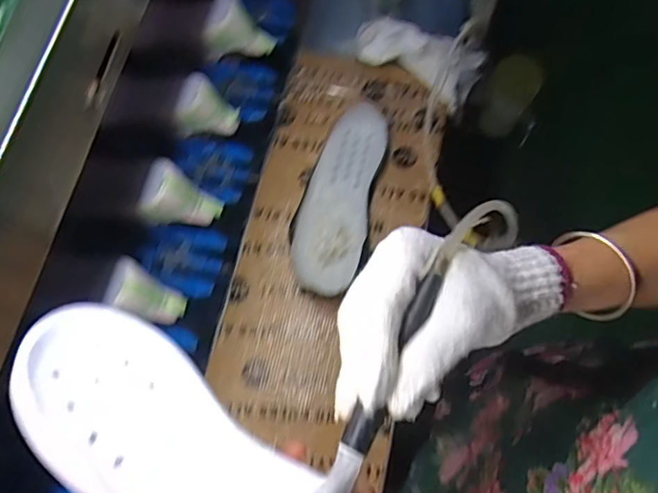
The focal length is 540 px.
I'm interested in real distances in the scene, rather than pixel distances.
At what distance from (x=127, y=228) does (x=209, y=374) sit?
0.238 meters

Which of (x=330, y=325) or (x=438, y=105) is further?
(x=438, y=105)

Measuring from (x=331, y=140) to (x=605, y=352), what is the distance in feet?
1.359

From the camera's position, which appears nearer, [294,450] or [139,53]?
[294,450]

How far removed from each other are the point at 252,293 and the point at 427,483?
301 mm

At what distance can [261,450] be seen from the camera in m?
0.301

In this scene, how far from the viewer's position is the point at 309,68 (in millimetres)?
775

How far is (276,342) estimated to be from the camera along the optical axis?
654mm

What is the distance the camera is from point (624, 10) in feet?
2.421

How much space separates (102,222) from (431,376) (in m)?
0.578

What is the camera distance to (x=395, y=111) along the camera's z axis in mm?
757

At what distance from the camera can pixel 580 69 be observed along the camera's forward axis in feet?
2.911

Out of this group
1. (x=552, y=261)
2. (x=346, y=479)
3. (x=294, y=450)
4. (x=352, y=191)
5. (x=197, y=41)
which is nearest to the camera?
(x=346, y=479)

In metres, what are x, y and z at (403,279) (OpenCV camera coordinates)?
(0.039, 0.017, 0.281)

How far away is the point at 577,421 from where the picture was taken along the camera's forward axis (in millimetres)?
392

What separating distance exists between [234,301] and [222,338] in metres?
0.049

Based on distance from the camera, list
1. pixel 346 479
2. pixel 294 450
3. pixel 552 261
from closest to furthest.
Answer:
pixel 346 479 < pixel 552 261 < pixel 294 450

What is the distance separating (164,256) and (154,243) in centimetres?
3.4

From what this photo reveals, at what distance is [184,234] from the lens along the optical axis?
2.435ft

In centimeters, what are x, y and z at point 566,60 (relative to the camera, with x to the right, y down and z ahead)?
(38.5, -30.1, 87.1)

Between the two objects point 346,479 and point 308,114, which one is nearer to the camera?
point 346,479

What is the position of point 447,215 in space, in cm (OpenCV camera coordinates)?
(13.7, -3.6, 61.9)

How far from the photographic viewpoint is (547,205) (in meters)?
0.960
